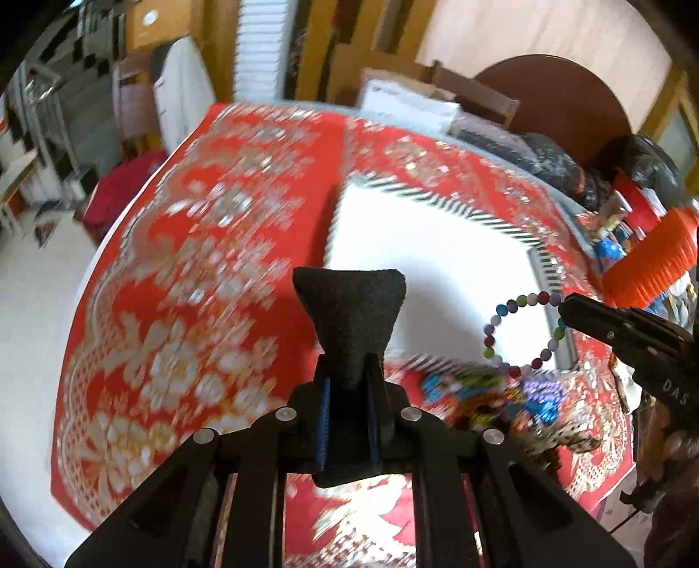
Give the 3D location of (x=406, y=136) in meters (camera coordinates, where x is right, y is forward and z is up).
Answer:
(0.120, 0.498, 0.339)

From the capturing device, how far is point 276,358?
0.22 metres

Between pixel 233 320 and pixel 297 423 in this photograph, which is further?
pixel 233 320

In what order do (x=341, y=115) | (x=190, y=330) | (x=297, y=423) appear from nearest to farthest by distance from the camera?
(x=297, y=423)
(x=190, y=330)
(x=341, y=115)

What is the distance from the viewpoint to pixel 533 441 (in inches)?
7.98

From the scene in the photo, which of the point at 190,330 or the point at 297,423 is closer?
the point at 297,423

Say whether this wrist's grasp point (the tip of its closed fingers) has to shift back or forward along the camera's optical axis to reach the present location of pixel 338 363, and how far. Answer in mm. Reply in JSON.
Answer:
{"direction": "back", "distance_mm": 23}

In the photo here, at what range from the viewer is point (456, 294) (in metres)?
0.29

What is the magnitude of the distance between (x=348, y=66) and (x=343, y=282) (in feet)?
3.33

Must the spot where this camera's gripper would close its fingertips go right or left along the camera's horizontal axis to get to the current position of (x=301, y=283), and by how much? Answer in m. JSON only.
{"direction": "left", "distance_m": 0.023}

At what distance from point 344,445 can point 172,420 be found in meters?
0.16

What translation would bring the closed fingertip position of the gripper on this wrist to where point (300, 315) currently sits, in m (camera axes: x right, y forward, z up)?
(-0.046, 0.114, 0.015)

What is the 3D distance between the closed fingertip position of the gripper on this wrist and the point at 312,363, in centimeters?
10.2

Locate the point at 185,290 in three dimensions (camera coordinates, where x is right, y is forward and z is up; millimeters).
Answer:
(-162, 230, 3)

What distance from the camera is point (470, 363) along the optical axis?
0.21 meters

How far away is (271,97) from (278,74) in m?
0.11

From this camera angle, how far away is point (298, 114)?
0.45m

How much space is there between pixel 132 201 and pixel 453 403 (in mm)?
475

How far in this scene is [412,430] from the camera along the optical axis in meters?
0.07

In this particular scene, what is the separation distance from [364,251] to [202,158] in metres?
0.30

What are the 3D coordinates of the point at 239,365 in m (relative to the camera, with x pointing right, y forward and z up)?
(-0.093, 0.208, -0.060)

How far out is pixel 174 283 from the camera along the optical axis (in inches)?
9.06

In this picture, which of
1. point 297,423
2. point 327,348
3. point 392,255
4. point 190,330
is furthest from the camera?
point 392,255

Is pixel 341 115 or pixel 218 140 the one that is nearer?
pixel 218 140

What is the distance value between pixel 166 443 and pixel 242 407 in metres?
0.08

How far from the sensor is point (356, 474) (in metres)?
0.10

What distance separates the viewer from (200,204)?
29.0cm
